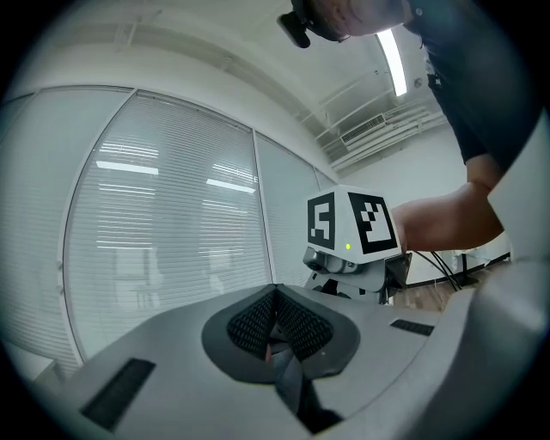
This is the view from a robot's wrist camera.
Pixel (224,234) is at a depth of 27 inches.
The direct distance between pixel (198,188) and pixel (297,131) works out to 75 inches.
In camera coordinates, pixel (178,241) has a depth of 21 inches.
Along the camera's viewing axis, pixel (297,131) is 73 inches out.
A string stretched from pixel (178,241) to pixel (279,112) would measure 86 inches.
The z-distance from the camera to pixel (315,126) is 85 inches.
